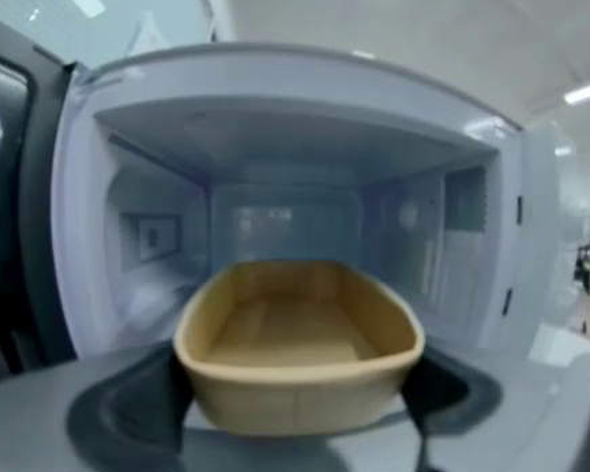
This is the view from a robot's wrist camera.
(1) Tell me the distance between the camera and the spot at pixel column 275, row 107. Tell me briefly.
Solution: Estimated at 0.104 m.
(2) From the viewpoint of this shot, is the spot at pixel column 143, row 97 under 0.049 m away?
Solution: no
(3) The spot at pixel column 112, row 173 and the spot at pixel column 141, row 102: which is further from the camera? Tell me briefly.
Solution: the spot at pixel column 112, row 173
